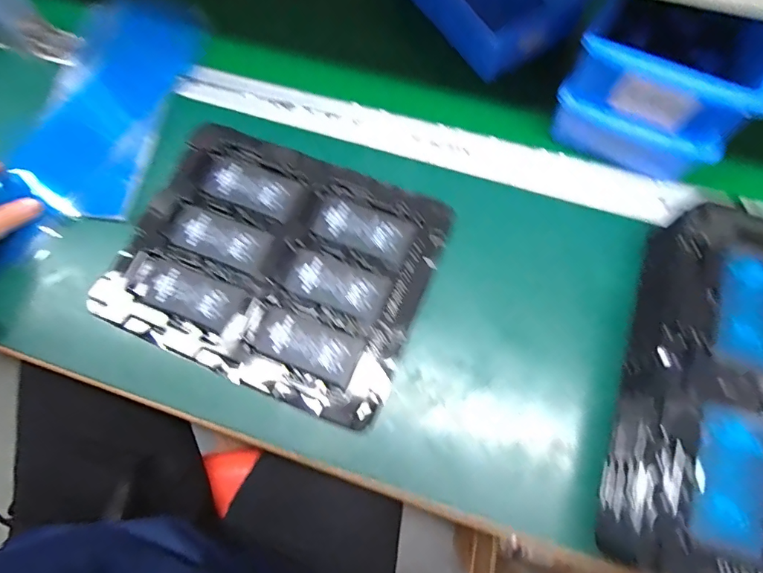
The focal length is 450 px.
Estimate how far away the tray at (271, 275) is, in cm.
41.8
